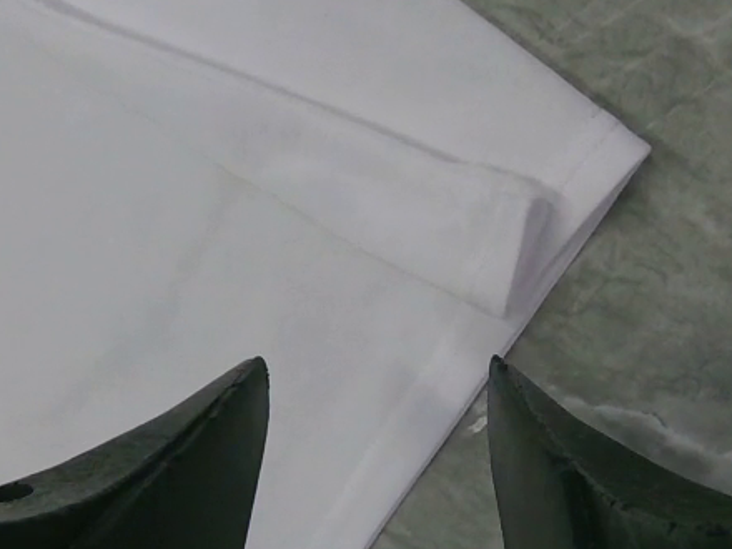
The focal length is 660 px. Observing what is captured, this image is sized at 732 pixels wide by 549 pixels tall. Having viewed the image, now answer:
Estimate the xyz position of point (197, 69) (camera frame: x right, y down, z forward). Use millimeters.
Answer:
(-56, -68, 222)

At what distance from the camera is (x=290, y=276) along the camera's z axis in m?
0.226

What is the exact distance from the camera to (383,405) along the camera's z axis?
225 millimetres

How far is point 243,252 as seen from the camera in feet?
0.750

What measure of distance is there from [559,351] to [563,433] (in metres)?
0.115

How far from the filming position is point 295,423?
0.234 metres

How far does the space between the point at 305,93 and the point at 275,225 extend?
0.044 metres

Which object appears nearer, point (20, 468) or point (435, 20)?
point (435, 20)

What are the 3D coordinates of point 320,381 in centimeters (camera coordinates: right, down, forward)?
(-1.6, 3.8, 22.9)

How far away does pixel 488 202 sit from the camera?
20.2cm

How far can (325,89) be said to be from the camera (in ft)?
0.695

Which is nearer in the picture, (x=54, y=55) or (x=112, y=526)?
(x=112, y=526)

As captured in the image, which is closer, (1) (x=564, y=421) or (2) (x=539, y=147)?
(1) (x=564, y=421)

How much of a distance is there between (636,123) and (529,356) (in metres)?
0.078

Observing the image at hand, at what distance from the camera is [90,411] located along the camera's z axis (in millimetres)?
256

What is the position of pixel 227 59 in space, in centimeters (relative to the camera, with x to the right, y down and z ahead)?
(-4.5, -7.1, 21.9)

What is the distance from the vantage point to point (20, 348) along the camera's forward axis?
0.259 metres

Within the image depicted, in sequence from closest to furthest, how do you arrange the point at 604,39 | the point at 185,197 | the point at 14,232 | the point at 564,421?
the point at 564,421 → the point at 604,39 → the point at 185,197 → the point at 14,232

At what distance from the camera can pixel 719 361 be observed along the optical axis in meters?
0.195

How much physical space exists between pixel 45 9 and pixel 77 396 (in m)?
0.141

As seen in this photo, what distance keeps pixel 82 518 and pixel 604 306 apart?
17.1cm

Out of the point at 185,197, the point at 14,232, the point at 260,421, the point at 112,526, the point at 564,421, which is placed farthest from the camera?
the point at 14,232
